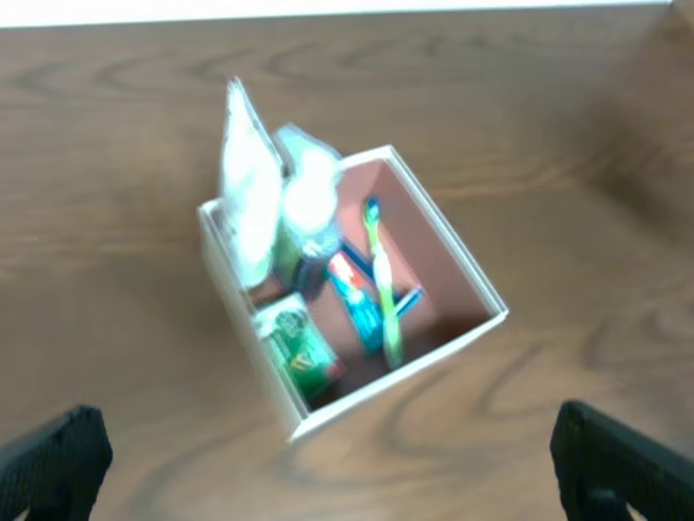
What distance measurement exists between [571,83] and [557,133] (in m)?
0.122

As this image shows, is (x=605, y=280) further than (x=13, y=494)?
Yes

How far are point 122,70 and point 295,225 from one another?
369 millimetres

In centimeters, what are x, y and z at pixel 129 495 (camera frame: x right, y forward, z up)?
(-16.9, 35.2, -18.3)

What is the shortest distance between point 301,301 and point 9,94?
41.5cm

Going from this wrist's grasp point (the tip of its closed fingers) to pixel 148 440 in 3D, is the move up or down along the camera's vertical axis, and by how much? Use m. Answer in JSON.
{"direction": "down", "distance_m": 0.114}

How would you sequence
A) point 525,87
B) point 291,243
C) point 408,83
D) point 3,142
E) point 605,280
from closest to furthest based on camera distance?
point 291,243, point 3,142, point 605,280, point 408,83, point 525,87

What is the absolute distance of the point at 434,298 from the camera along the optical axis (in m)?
0.470

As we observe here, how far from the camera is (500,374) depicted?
46.8 cm

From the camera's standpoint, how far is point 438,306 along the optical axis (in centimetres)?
46.9

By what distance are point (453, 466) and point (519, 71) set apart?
1.855 feet

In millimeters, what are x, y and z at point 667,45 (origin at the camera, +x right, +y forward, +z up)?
(541, 824, 364)

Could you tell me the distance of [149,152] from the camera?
506 millimetres

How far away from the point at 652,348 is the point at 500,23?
53.1 cm

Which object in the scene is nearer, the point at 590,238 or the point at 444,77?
the point at 590,238

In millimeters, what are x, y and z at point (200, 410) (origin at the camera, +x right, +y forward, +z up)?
(-126, 393, -128)

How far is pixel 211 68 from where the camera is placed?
0.585 m

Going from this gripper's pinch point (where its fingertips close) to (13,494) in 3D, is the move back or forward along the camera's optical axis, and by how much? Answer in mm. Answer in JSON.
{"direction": "back", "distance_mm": 30}

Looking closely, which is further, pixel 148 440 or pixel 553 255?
pixel 553 255

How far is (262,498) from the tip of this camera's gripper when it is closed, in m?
0.324

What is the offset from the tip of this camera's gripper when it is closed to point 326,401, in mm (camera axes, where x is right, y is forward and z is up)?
(-12, 311, -88)

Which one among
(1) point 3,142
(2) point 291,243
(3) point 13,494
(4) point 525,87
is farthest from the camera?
(4) point 525,87

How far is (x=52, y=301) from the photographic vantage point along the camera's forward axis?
408mm

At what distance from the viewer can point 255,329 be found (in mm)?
351

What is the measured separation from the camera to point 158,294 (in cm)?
43.3

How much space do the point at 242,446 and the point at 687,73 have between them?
34.95 inches

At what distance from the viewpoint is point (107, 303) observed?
41.8 cm
